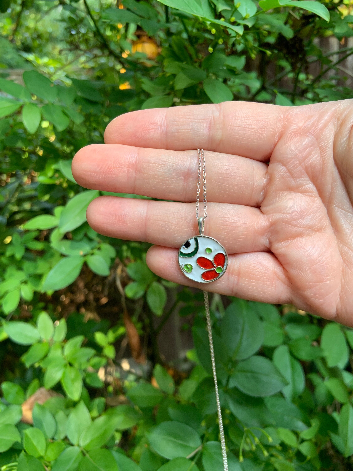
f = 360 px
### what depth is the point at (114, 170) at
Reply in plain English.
The range from the camera to the point at (114, 170) is 12.5 cm.

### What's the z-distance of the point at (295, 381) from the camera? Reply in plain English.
In this image, the depth of the point at (295, 381) is roughly 13.6 cm.

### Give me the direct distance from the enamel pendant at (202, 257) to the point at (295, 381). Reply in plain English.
Straight-line distance, the enamel pendant at (202, 257) to the point at (295, 381): 6.0 cm.

